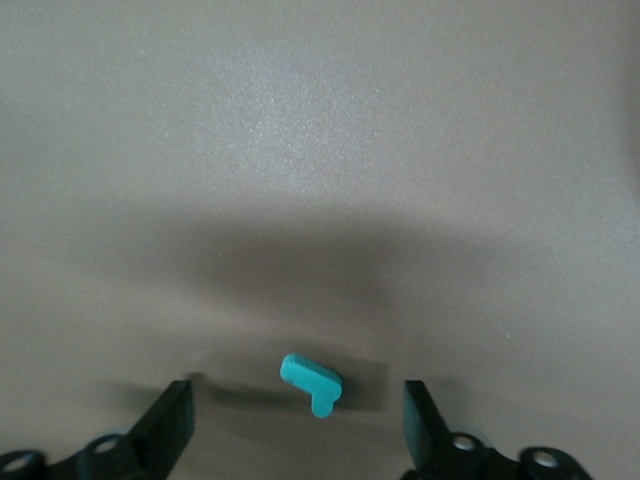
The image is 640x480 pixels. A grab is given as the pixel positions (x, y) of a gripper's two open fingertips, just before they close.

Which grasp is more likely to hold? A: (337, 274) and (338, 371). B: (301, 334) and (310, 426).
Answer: B

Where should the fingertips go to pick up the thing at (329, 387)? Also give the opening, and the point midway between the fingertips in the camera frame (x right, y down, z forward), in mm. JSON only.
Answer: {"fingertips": [[292, 295], [325, 460]], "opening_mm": 72, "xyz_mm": [-5, 55, 156]}

